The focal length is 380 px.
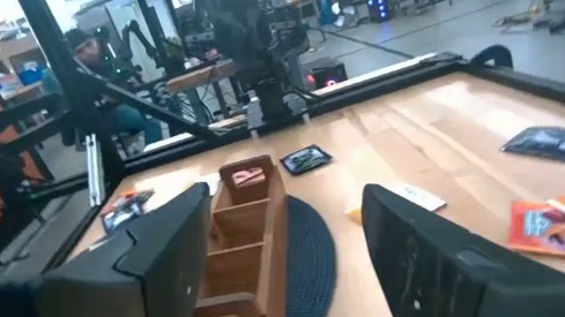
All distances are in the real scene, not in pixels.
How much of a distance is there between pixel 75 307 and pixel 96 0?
4215 millimetres

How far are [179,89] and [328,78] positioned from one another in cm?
133.4

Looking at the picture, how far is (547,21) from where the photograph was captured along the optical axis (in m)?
3.47

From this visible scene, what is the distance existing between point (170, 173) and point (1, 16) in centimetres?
391.7

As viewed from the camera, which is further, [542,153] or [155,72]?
[155,72]

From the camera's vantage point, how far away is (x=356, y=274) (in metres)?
0.34

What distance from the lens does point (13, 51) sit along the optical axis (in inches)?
137.23

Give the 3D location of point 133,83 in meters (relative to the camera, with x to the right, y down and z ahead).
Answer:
(-0.835, -0.420, 2.027)

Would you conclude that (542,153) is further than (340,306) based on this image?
Yes

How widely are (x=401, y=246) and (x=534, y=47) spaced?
12.480 ft

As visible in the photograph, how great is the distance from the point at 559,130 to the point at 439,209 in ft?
0.61

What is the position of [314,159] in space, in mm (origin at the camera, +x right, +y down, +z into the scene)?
(47, 1, 568)

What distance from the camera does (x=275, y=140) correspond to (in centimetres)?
70.0

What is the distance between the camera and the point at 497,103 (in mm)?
568

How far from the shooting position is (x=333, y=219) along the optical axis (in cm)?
42.5

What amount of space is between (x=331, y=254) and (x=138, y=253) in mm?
323

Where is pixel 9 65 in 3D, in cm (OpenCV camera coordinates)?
(-270.7, -92.6, 347.3)

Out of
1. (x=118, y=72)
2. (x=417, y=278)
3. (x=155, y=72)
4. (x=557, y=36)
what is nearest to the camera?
(x=417, y=278)

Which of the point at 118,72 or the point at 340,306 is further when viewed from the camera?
the point at 118,72

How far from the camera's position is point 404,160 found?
0.50m

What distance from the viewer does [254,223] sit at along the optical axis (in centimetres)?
41.1

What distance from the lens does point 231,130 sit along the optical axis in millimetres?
753

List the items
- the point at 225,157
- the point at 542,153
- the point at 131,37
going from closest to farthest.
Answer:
1. the point at 542,153
2. the point at 225,157
3. the point at 131,37
